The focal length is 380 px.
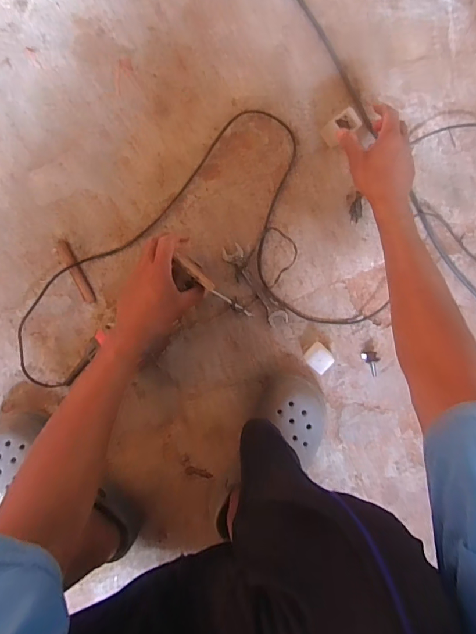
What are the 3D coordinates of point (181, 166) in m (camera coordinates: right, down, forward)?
(-0.087, -0.241, 0.573)

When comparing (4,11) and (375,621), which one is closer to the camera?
(375,621)

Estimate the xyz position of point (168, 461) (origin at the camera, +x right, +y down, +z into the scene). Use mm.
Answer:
(-108, 217, 659)

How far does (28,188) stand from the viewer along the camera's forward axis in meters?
0.577

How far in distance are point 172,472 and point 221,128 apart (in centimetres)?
55.0

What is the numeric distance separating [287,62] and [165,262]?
373mm

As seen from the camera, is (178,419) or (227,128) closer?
(227,128)

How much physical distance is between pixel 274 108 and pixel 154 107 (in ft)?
0.612

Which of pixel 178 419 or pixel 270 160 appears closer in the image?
pixel 270 160

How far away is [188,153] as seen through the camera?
56.9cm

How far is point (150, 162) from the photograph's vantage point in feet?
1.877

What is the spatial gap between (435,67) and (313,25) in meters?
0.208

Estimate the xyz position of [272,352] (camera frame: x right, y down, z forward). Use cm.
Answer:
(5.8, 4.8, 63.1)

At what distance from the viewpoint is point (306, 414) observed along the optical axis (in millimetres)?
602

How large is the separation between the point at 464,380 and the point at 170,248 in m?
0.373

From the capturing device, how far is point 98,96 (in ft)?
1.814

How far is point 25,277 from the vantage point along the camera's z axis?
1.989 feet

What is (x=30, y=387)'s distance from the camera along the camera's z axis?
0.631 metres

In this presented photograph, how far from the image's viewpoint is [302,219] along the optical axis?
59.8cm

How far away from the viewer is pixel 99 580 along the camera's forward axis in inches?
27.38

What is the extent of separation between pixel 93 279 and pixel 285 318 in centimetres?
30.9
